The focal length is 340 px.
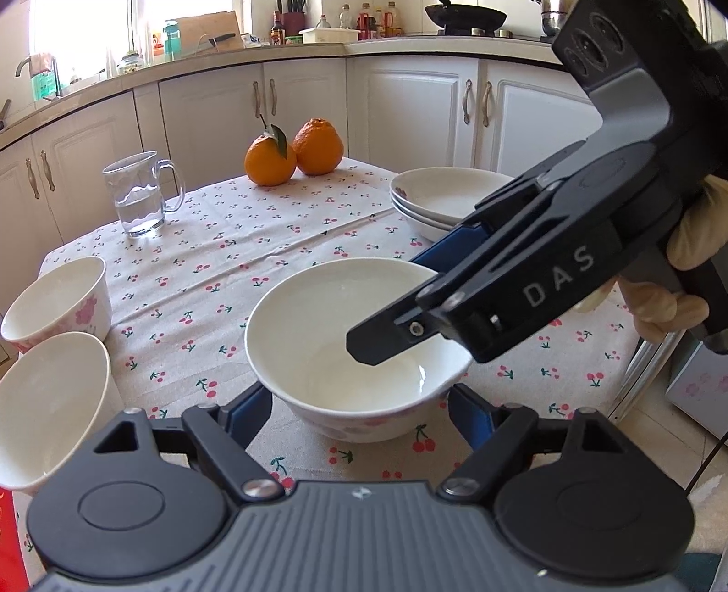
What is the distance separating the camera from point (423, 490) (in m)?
0.056

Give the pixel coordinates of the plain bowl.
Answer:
(49,402)

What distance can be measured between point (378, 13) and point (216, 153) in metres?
1.120

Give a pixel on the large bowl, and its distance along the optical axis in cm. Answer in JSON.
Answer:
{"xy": [319, 329], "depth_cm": 19.1}

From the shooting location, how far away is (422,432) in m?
0.170

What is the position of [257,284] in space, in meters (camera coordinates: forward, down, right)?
(0.280, -0.010, -0.090)

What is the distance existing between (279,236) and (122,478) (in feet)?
1.045

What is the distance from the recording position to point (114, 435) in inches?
2.73

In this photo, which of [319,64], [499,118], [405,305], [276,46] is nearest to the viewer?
[405,305]

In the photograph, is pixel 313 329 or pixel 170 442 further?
pixel 313 329

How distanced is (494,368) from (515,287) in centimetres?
14.4

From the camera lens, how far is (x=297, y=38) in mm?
1237

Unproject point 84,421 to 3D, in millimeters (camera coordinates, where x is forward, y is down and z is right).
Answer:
(154, 80, -182)

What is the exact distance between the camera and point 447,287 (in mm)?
95

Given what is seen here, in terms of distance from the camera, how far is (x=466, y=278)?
0.309ft

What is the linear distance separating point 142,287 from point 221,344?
0.431 ft

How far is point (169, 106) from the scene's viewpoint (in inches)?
33.76

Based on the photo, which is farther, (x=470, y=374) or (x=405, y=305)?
(x=470, y=374)

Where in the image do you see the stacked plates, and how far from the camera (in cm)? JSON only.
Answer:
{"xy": [438, 196], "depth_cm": 39.5}

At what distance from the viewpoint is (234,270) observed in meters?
0.297
